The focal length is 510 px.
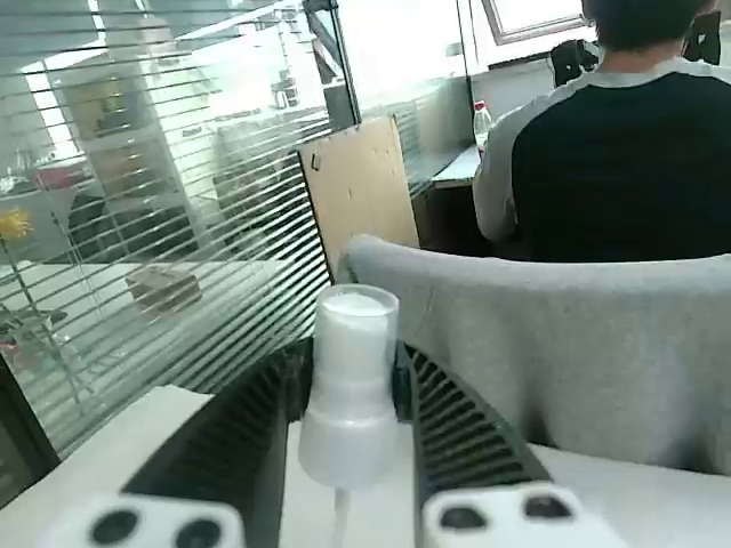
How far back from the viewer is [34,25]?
64.9 cm

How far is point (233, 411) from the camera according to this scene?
100mm

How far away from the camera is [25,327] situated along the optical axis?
0.666m

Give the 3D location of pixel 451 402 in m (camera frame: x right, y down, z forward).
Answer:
(0.015, 0.026, 0.103)

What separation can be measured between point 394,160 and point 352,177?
17.1 centimetres

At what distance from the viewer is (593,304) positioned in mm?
418

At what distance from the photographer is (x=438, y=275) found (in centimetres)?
49.7

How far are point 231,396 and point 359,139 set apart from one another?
1.035 m

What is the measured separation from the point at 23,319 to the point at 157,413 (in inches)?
8.23

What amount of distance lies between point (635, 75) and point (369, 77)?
0.690m

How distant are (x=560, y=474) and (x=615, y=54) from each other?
0.512m

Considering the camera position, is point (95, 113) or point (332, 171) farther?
point (332, 171)

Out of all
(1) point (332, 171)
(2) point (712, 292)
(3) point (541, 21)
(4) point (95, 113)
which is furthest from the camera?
(3) point (541, 21)

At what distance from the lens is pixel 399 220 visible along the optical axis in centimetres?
123.7

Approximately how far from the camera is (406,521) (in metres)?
0.456

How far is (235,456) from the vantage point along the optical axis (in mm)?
89

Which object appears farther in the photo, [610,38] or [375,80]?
[375,80]

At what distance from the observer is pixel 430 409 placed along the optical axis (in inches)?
3.99

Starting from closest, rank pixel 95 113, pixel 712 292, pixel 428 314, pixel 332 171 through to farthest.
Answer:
pixel 712 292 → pixel 428 314 → pixel 95 113 → pixel 332 171

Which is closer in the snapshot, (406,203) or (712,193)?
(712,193)

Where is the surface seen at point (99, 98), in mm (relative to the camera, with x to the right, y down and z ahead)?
(-388, -246, 724)

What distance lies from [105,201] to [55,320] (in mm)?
178

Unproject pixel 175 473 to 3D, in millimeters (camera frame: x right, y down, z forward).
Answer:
(-32, 32, 82)
